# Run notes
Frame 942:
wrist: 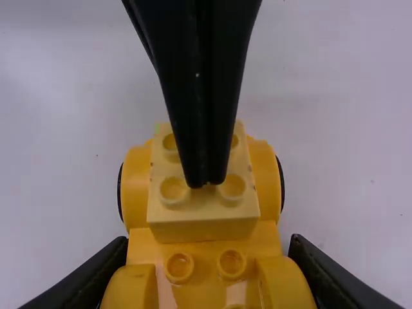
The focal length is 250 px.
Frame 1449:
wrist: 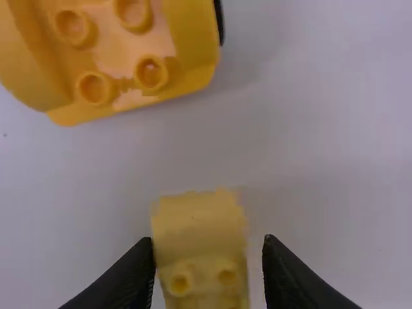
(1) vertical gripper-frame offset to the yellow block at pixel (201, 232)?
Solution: Moving 15 millimetres up aligns it.
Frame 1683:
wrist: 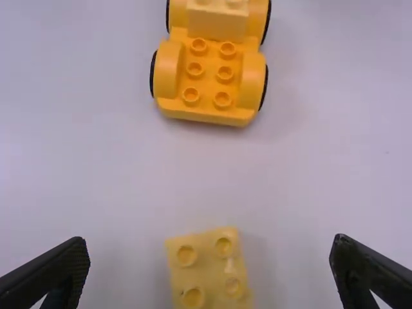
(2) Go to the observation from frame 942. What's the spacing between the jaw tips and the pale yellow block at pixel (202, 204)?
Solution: It's 33 millimetres.
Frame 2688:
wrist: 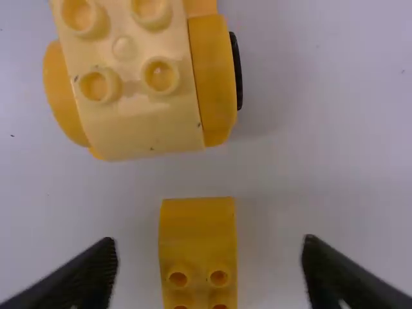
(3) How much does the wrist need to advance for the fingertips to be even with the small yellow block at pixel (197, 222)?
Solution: 8 millimetres ahead.
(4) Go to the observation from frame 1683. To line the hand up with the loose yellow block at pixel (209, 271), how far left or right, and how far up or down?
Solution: Adjust 0 millimetres to the right and 16 millimetres down.
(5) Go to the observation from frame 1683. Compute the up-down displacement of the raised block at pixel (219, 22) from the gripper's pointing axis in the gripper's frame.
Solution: Go 79 millimetres up.
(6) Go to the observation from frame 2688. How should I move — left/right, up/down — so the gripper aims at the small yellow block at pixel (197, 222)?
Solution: Go 4 millimetres to the left and 7 millimetres up.
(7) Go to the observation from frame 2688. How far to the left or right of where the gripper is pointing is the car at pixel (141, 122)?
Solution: Probably 18 millimetres to the left.
